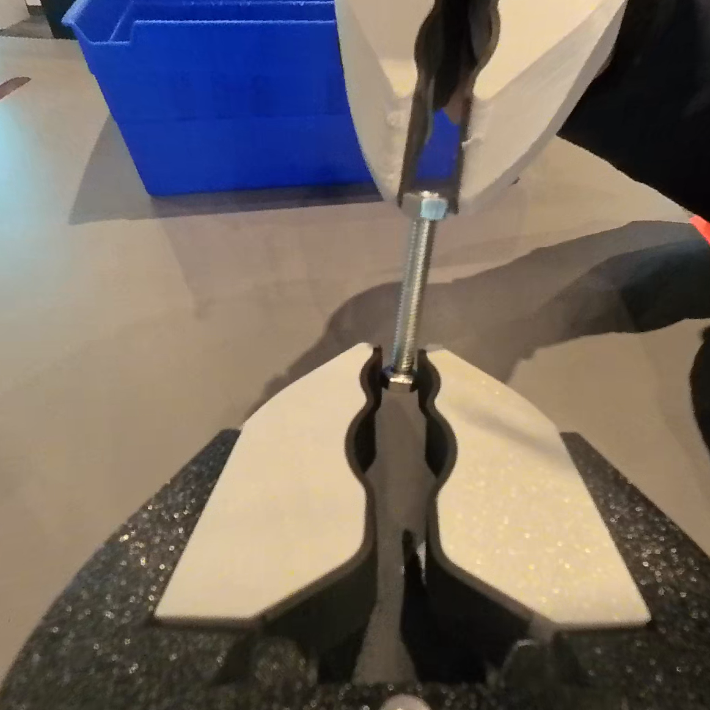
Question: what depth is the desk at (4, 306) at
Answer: 27.9 centimeters

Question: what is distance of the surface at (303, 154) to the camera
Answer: 35.9 centimeters

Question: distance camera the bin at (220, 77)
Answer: 31.5 centimeters

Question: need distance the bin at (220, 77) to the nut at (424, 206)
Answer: 26.3 centimeters

